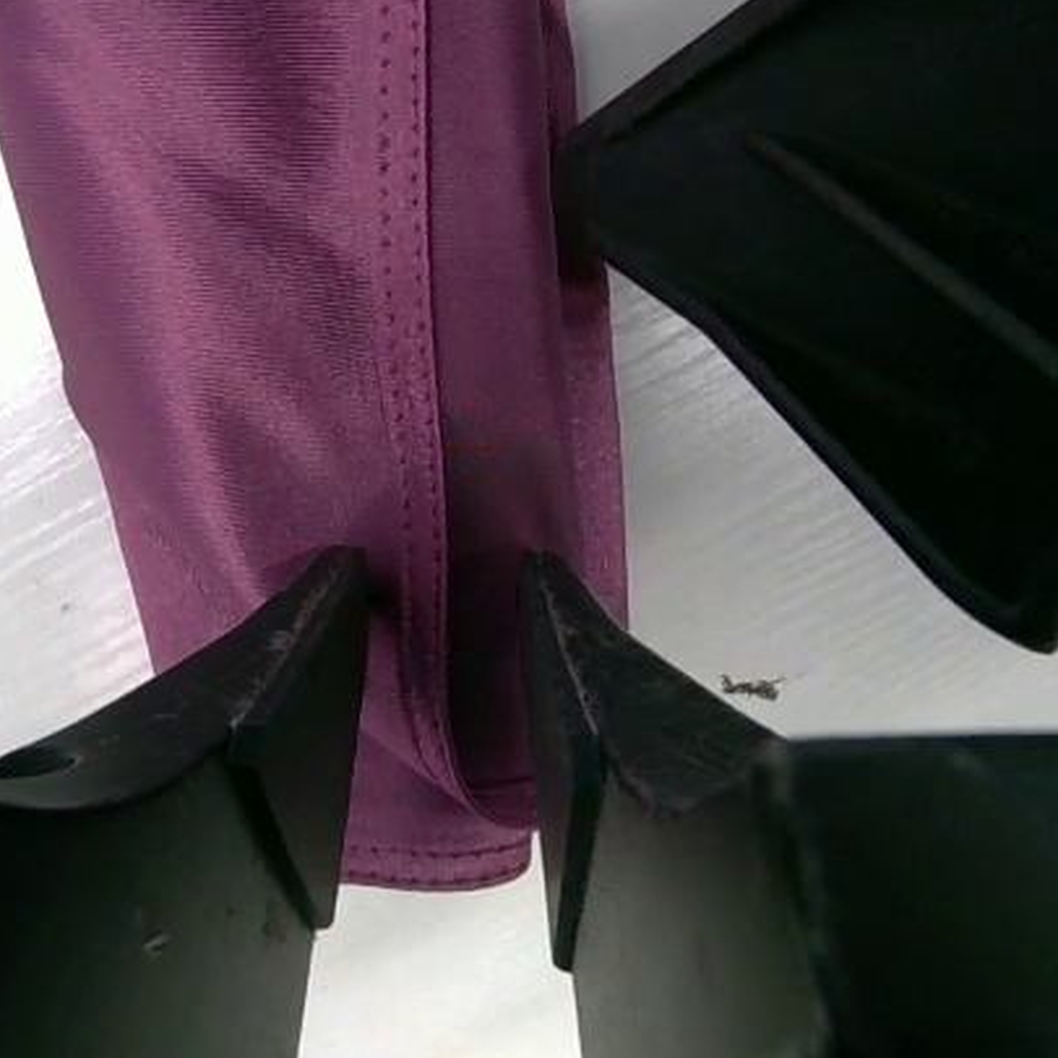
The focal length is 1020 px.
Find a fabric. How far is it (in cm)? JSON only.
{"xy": [274, 58], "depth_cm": 14.1}
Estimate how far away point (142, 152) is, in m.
0.143
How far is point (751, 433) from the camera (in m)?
0.182
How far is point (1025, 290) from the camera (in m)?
0.087
